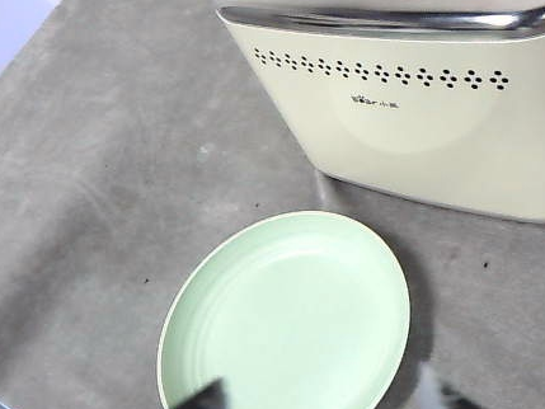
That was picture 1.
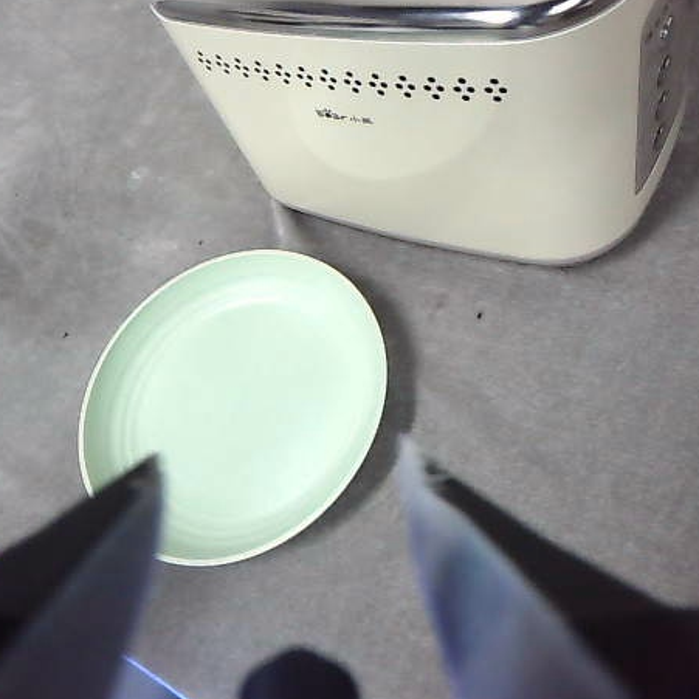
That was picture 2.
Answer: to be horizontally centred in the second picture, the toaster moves left.
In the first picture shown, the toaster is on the right.
